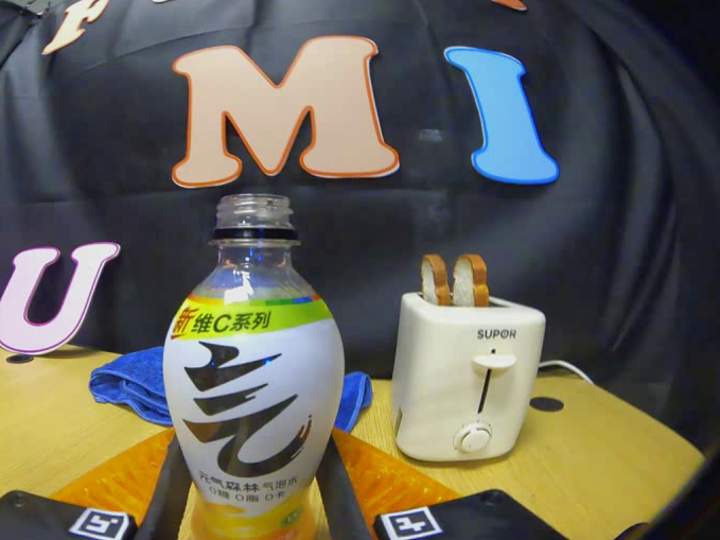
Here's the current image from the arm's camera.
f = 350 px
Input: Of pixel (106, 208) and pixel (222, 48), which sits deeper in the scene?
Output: Pixel (106, 208), by depth.
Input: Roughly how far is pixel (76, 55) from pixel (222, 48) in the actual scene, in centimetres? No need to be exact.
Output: 51 cm
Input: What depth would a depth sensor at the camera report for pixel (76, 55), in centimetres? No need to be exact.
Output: Estimated at 49 cm.
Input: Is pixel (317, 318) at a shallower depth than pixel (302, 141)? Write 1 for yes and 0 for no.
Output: 1
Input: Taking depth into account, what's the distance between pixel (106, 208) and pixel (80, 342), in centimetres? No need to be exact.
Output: Close to 36 cm.
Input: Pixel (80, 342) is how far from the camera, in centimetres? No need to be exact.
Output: Close to 56 cm.
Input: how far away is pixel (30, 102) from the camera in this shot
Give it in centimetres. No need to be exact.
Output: Looks like 50 cm.
